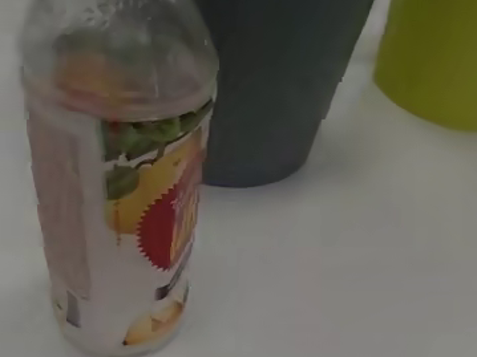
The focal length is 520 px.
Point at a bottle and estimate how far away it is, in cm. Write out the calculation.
Position in the image: (113, 106)
Edges: (24, 101), (217, 78)
Size in the image = √((217 − 24)² + (101 − 78)²) = 194 px
Actual size ≈ 6.6 cm
Depth = focal length × actual size / size in the image = 520 × 6.6 / 194 = 17.7 cm
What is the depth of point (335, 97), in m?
0.501
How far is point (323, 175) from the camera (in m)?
0.410
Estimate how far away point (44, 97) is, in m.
0.165
